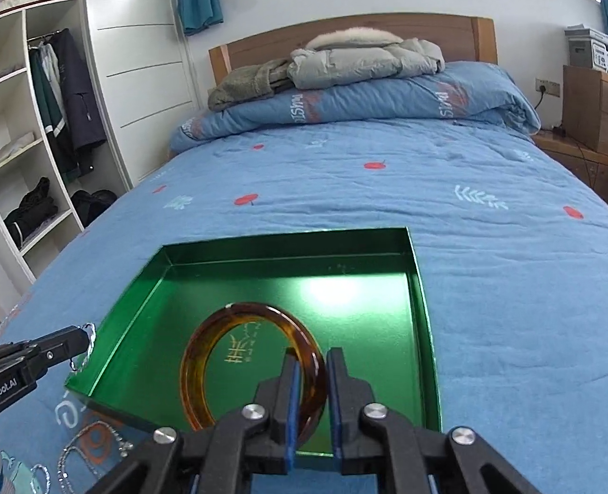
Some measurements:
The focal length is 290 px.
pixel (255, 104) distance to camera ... 108 centimeters
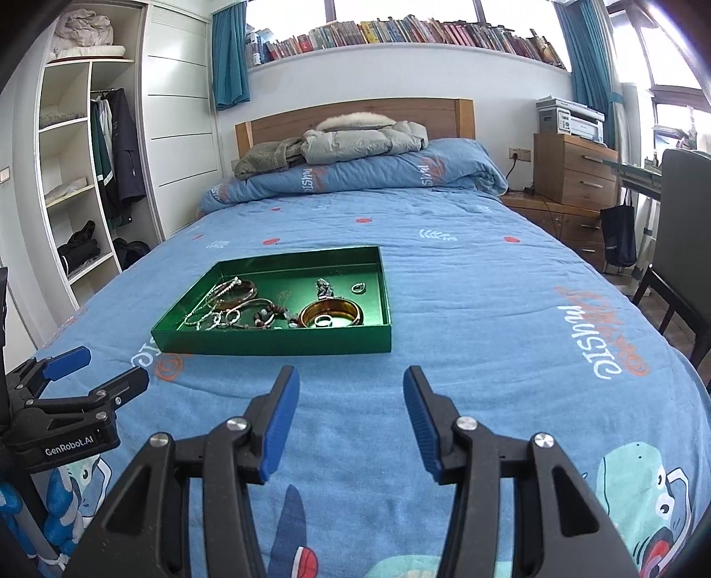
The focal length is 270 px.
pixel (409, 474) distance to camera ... 16 centimeters
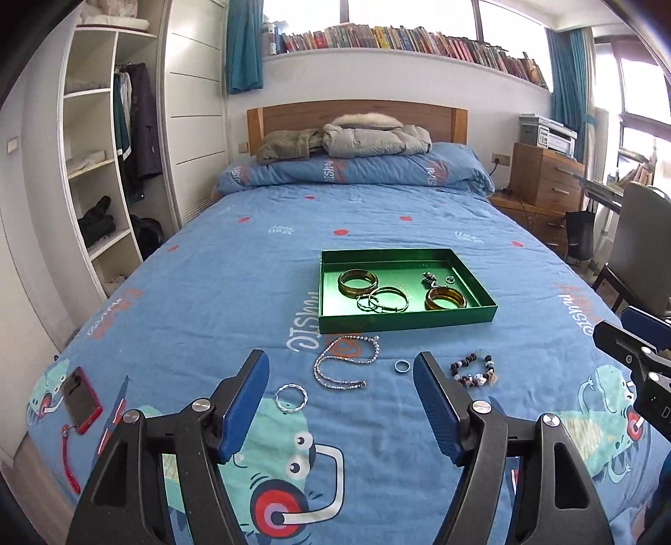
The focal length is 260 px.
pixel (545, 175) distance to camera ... 123 centimeters
